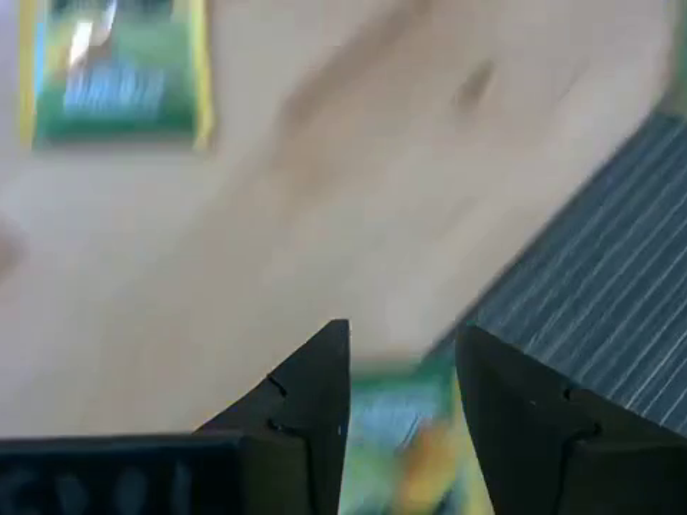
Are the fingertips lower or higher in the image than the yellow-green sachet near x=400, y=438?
The fingertips are higher in the image.
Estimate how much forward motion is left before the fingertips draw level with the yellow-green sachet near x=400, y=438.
Approximately 36 millimetres.
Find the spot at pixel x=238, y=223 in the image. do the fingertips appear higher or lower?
In the image, the fingertips appear lower than the spot at pixel x=238, y=223.
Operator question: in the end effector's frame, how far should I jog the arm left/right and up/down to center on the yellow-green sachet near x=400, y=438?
1 millimetre to the right, then 59 millimetres down.
